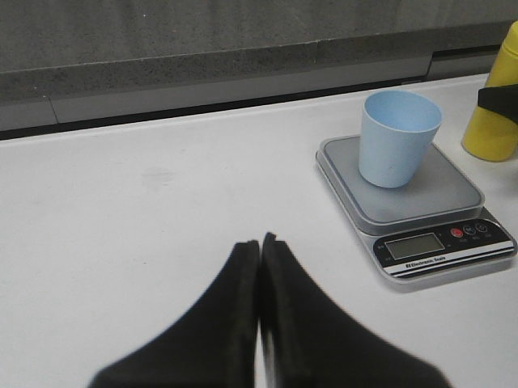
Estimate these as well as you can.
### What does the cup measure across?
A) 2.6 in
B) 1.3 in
A

